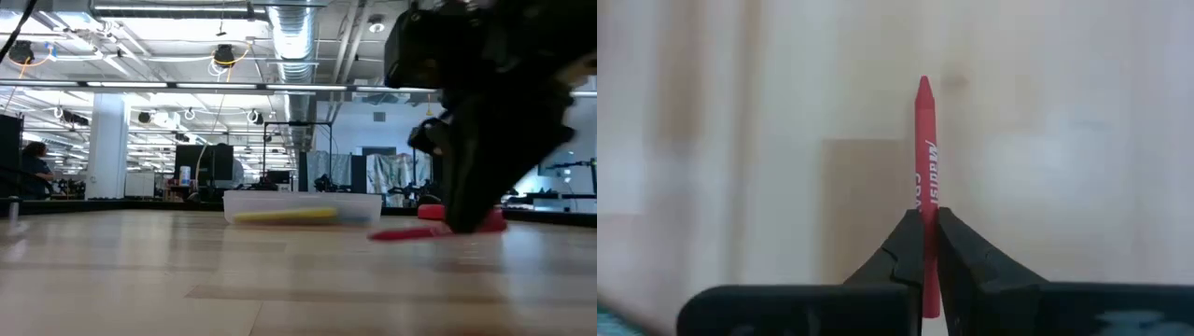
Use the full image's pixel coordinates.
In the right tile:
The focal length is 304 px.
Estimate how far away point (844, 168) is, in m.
0.129
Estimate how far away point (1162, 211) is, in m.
0.112
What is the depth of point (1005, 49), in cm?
12.3
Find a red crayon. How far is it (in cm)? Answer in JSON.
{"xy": [924, 153], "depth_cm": 10.4}
